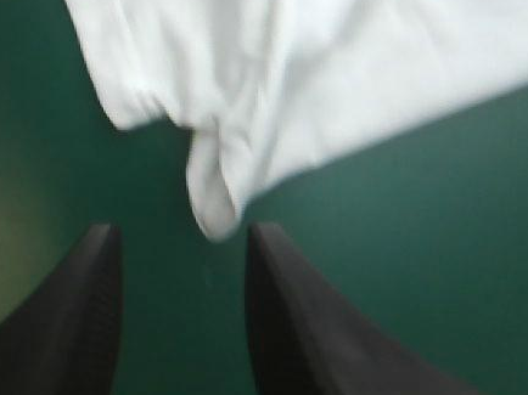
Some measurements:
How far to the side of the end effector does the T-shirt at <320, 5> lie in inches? 2.3 inches right or so.
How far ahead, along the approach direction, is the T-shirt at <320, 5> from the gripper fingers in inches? Estimated 5.9 inches.
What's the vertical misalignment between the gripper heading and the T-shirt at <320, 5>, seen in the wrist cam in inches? Target offset 0.9 inches up.
